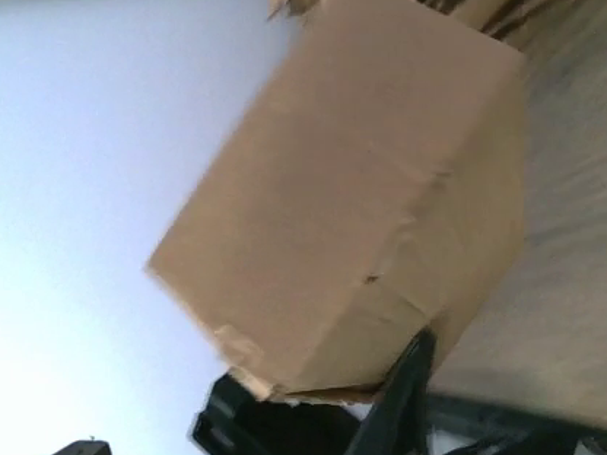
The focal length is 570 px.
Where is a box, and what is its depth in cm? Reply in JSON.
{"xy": [352, 222], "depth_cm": 12.9}
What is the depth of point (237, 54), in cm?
86.4
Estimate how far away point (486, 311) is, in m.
0.64
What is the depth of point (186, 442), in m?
0.79
